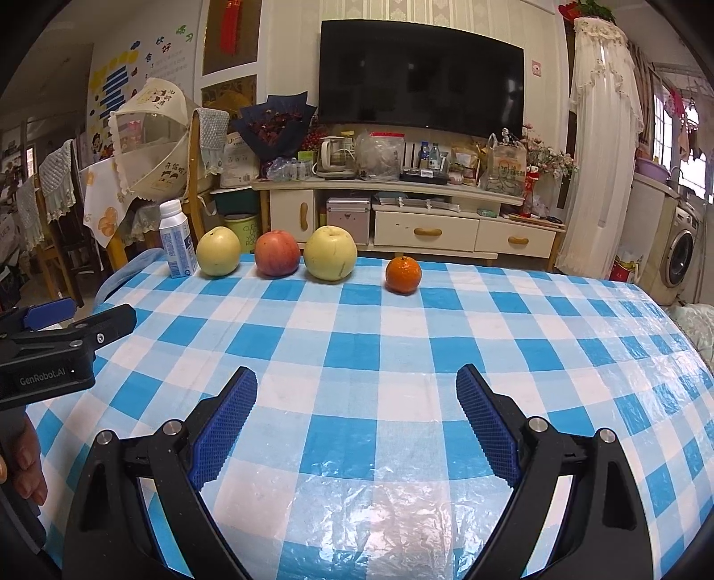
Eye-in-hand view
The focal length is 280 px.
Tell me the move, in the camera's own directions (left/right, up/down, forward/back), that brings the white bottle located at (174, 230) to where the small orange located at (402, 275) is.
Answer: 14.6 inches right / 3.2 inches down / 0.1 inches back
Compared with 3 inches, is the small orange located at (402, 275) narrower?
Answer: yes
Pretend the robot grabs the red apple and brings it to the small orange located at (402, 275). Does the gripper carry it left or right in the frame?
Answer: right
